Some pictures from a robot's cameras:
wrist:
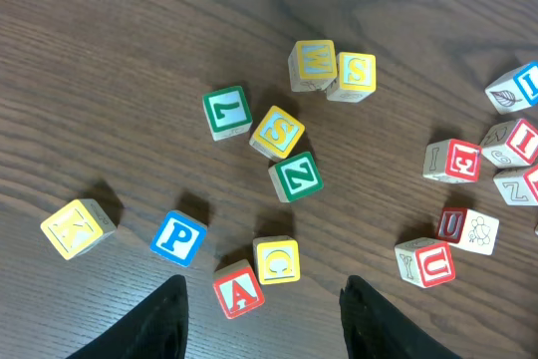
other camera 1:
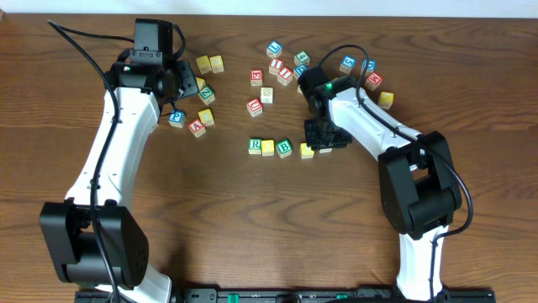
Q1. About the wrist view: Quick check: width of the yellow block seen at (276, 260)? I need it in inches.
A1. 1.2

